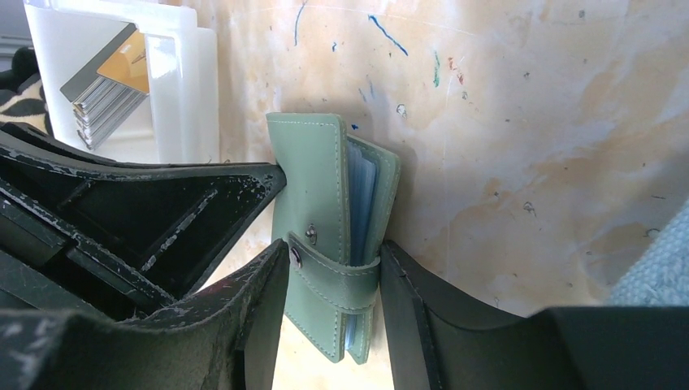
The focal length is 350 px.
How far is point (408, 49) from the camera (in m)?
0.125
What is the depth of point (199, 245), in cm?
16.4
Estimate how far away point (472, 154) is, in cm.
11.6
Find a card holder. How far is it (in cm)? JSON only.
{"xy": [331, 290], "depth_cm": 14.0}
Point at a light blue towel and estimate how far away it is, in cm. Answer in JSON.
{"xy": [654, 284], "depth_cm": 7.1}
